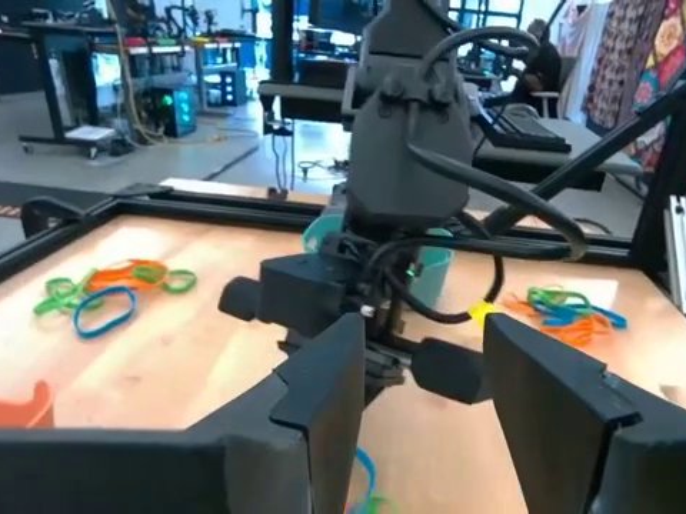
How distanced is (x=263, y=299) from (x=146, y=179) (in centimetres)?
355.7

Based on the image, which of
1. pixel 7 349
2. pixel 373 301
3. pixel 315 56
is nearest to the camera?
pixel 373 301

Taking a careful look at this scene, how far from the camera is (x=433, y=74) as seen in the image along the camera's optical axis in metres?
0.226

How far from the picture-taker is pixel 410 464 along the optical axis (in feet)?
0.980

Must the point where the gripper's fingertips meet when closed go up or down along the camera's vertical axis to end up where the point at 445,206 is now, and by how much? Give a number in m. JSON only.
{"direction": "up", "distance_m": 0.044}

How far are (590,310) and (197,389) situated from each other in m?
0.388

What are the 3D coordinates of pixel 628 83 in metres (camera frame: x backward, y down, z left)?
(-3.697, -1.470, -2.408)

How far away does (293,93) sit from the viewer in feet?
3.170

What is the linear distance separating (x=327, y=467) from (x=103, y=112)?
15.671ft

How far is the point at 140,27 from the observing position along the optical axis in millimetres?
4270

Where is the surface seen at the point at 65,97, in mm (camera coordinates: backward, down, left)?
(-3956, -1294, 2247)

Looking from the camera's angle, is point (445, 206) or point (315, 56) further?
point (315, 56)

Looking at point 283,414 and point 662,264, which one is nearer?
point 283,414

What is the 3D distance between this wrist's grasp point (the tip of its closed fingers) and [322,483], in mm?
49

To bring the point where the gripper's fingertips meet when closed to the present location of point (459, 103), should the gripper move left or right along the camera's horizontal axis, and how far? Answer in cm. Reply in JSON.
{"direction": "right", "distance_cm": 3.8}

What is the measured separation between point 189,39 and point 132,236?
4846 millimetres

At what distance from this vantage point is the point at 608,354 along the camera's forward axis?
0.412m

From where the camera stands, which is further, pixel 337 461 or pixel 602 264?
pixel 602 264

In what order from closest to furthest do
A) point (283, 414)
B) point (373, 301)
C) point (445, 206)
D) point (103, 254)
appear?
point (283, 414), point (445, 206), point (373, 301), point (103, 254)

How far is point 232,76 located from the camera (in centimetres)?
525.5

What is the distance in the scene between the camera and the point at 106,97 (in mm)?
4176

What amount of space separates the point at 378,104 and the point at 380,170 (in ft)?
0.106

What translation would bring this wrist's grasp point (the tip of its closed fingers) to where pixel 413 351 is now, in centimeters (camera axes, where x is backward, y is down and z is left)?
(-15.6, 3.5, -2.1)

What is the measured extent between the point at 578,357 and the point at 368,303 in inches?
6.73

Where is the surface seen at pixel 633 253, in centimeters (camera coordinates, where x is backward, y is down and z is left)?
(-58.1, -0.5, -38.7)

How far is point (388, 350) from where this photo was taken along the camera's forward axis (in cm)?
27.5

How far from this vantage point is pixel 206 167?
12.461 feet
